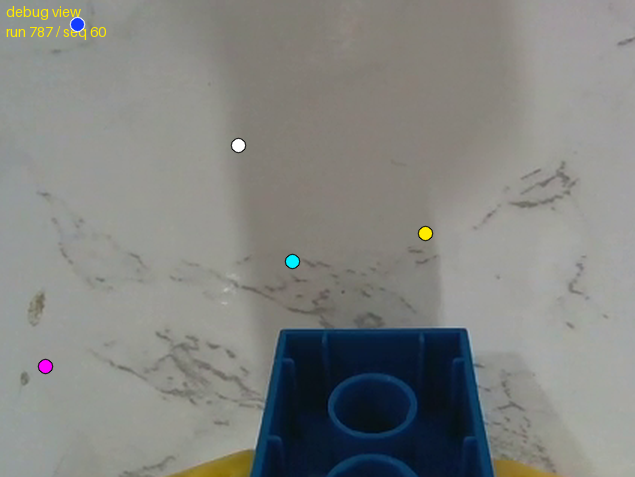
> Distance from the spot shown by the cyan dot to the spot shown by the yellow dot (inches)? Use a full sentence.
In the real scene, the spot shown by the yellow dot and the spot shown by the cyan dot are separated by 1.1 inches, point to point.
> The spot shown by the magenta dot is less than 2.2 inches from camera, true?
No.
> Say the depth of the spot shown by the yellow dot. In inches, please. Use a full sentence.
The spot shown by the yellow dot appears at a camera distance of 4.8 inches.
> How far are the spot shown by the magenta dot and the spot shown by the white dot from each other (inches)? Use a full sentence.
The spot shown by the magenta dot and the spot shown by the white dot sit about 2.6 inches from each other.
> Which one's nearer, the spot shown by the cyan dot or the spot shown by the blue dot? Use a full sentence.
The nearer to the camera, of the spot shown by the cyan dot and the spot shown by the blue dot, is the spot shown by the cyan dot.
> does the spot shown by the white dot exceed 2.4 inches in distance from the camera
Yes.
